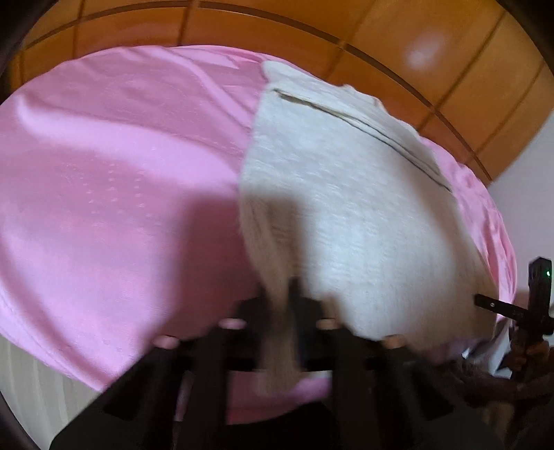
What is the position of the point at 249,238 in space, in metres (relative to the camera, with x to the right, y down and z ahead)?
(-0.015, 0.004, 0.136)

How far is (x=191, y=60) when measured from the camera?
26.3 centimetres

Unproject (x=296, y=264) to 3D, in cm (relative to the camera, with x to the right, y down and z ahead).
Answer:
(1.6, 2.1, 13.9)

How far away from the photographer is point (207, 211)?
14.0cm

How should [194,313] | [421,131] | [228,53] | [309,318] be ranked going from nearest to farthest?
[309,318], [194,313], [228,53], [421,131]

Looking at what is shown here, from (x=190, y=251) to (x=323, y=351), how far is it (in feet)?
0.306

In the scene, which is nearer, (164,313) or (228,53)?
(164,313)

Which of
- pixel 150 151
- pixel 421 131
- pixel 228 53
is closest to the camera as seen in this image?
pixel 150 151

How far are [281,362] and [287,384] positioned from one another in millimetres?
16

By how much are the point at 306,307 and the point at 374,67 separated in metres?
0.661

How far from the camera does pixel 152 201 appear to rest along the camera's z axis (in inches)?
4.95

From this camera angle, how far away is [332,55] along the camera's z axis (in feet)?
1.331

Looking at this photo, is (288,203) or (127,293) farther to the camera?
(288,203)

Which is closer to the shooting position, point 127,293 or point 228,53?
point 127,293

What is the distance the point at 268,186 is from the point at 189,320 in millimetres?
113

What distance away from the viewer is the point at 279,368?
0.331 feet

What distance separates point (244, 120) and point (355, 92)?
0.334 metres

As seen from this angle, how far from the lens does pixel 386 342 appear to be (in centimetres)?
6.8

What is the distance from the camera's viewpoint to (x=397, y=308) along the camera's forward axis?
14.9 centimetres

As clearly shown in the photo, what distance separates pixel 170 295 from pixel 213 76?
0.311 meters

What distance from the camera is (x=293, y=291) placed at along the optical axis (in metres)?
0.109

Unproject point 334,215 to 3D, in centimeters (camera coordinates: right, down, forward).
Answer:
(5.2, -1.5, 17.2)

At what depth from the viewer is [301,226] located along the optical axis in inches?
6.11
